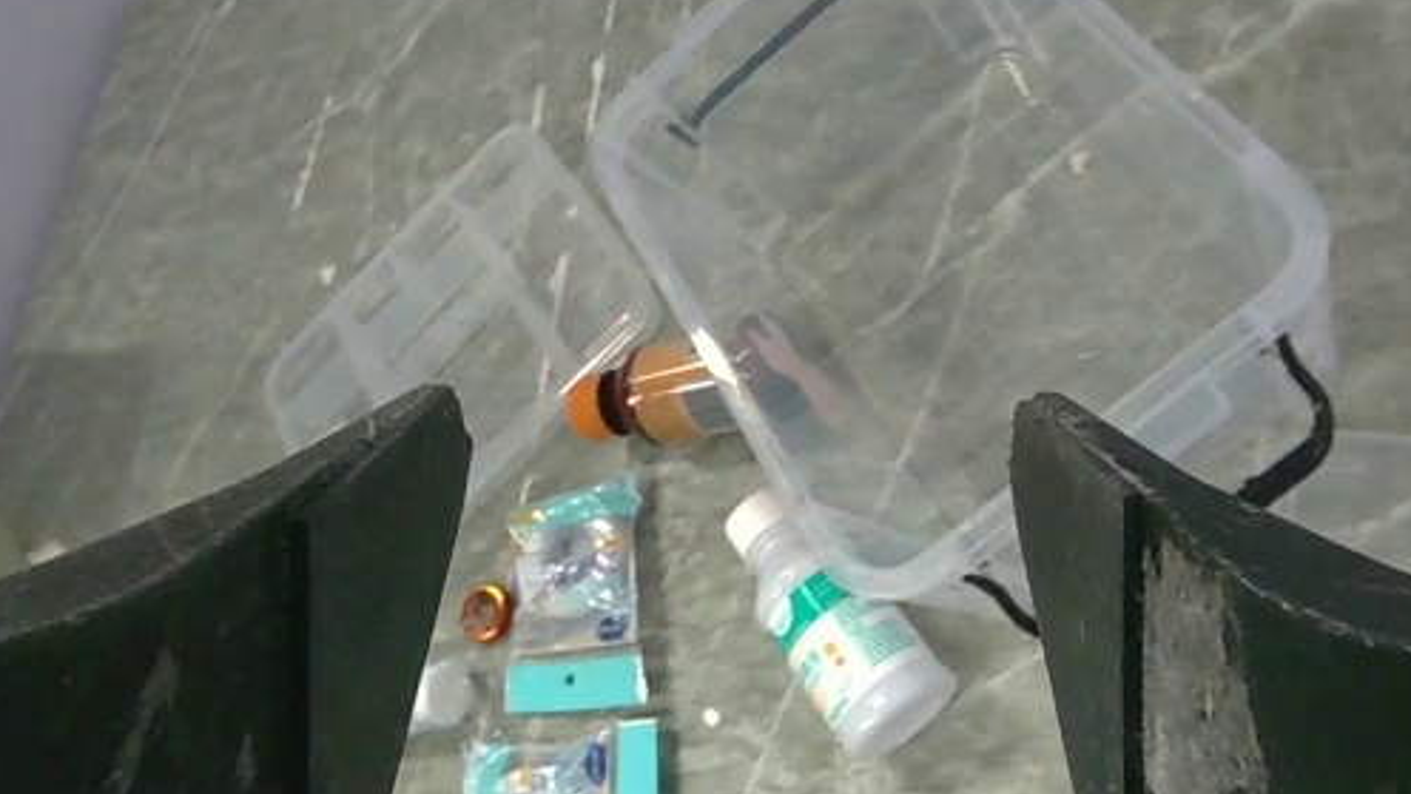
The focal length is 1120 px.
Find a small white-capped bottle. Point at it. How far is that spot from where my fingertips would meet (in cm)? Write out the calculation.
Where the fingertips would meet: pixel (757, 397), depth ~ 14.9 cm
Small white-capped bottle: pixel (857, 655), depth ~ 37.9 cm
Forward = object depth - fingertip depth = 37.9 - 14.9 = 23.0 cm
Right of the fingertips ~ 2.9 cm
Down from the fingertips ~ 11.4 cm
Straight-line distance = sqrt(forward**2 + right**2 + down**2) = sqrt(23.0**2 + 2.9**2 + 11.4**2) = 25.8 cm
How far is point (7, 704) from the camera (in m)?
0.061
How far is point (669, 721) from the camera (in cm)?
45.1
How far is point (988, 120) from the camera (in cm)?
47.9
